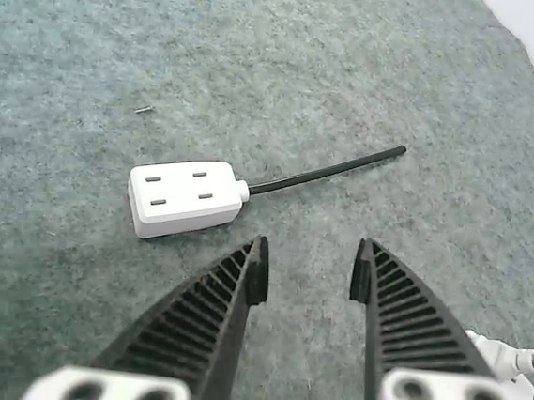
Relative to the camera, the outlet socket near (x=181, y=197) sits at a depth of 19.9 cm.
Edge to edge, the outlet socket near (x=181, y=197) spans 3.3 cm.
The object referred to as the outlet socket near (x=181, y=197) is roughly 5.8 cm long.
